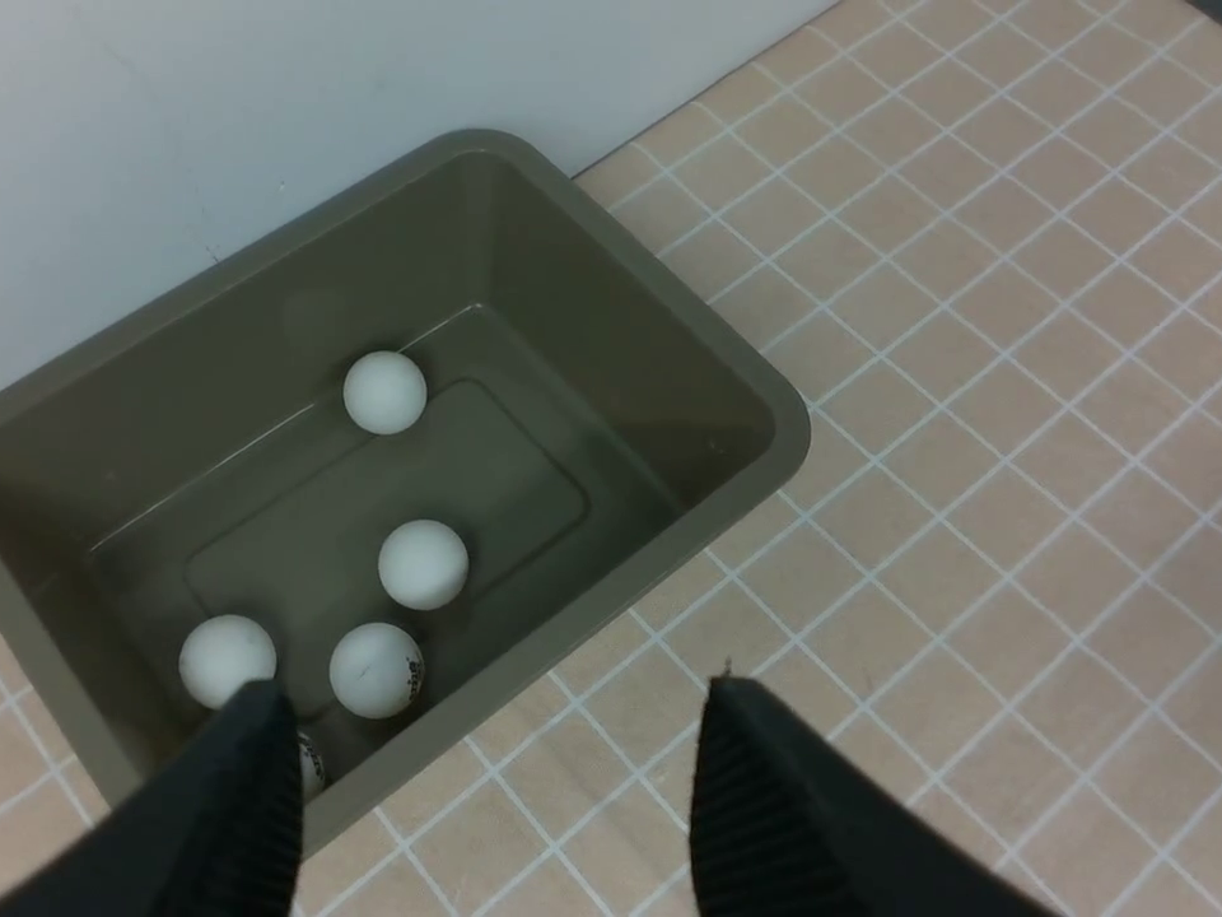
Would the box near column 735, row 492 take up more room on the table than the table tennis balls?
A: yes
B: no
A

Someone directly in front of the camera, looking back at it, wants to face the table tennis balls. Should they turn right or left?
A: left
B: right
B

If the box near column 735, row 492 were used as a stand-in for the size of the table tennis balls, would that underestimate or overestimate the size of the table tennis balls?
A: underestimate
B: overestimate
B

